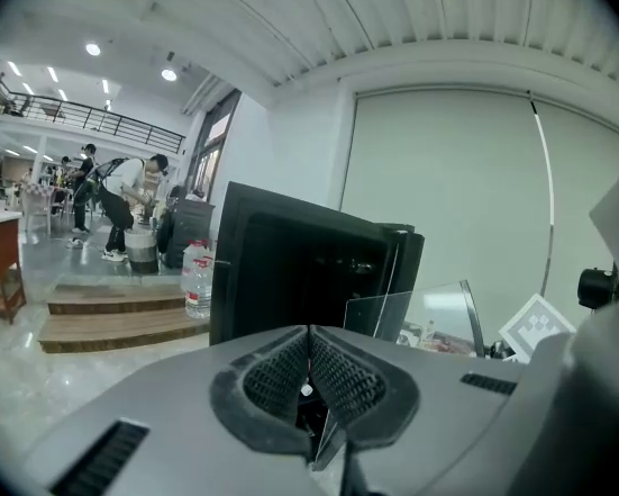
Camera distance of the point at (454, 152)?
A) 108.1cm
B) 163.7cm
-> A
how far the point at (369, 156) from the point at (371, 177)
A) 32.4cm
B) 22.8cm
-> B
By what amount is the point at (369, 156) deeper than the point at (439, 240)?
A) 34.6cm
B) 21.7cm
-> A
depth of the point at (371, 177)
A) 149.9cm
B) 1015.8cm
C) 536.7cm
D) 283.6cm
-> A
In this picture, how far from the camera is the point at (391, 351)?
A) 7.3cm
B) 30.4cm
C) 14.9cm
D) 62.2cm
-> A
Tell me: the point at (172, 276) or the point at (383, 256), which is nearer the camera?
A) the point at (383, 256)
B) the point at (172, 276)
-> A
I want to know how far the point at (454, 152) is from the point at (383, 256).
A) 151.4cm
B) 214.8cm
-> A
